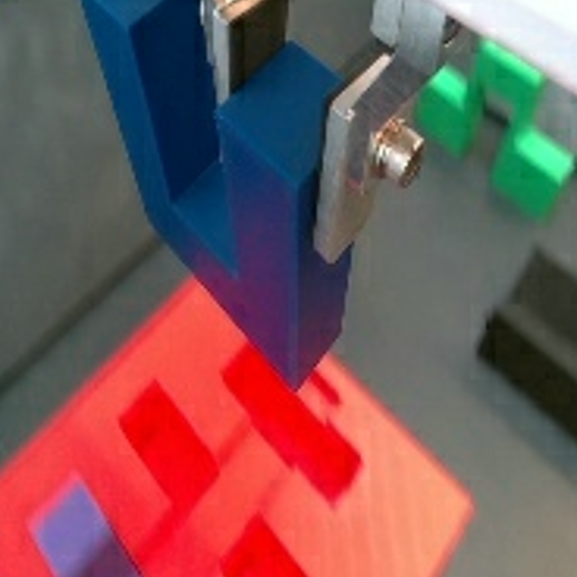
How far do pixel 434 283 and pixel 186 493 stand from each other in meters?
0.265

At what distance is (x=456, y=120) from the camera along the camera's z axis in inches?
20.98

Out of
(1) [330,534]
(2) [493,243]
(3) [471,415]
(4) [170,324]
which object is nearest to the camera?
(1) [330,534]

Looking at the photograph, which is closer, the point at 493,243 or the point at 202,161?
the point at 202,161

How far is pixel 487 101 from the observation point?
1.919ft

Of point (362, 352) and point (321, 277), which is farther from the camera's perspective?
point (362, 352)

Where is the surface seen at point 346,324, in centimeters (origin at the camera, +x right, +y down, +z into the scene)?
(5.1, 2.4, 44.1)

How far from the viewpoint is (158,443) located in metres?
0.367

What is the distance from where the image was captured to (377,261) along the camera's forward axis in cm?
47.6

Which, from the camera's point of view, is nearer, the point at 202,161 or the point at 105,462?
the point at 202,161

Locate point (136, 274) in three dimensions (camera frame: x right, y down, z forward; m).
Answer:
(-0.144, -0.010, 0.459)

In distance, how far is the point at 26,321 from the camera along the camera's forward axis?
1.331 ft

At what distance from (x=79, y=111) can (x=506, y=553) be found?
434mm

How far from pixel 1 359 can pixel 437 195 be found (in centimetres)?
43.0

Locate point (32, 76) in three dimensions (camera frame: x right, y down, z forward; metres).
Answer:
(-0.219, -0.136, 0.405)

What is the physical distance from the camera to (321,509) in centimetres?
31.1

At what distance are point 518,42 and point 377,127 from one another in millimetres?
46

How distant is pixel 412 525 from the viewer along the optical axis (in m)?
0.308

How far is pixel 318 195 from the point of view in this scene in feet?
0.441

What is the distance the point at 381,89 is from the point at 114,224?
38.0 centimetres

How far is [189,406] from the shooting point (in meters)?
0.339

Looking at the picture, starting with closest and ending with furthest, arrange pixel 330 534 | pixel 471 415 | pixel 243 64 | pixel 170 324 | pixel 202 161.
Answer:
pixel 243 64 < pixel 202 161 < pixel 330 534 < pixel 170 324 < pixel 471 415
